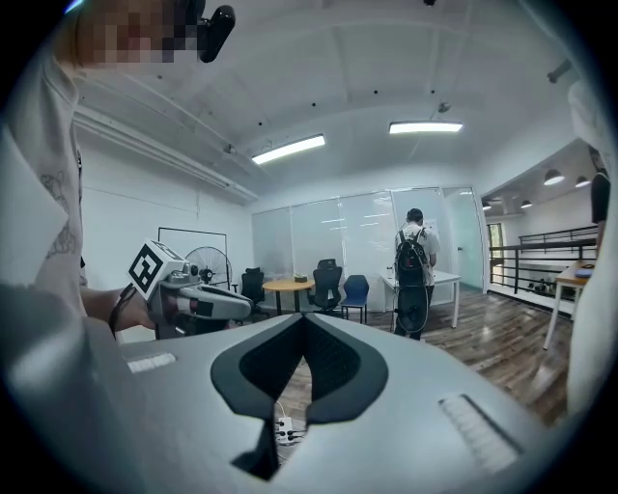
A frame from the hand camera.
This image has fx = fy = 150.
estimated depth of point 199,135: 1.70 m
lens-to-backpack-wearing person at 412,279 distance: 1.23 m
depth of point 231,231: 3.03 m
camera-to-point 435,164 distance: 2.26 m
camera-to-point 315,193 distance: 3.04 m
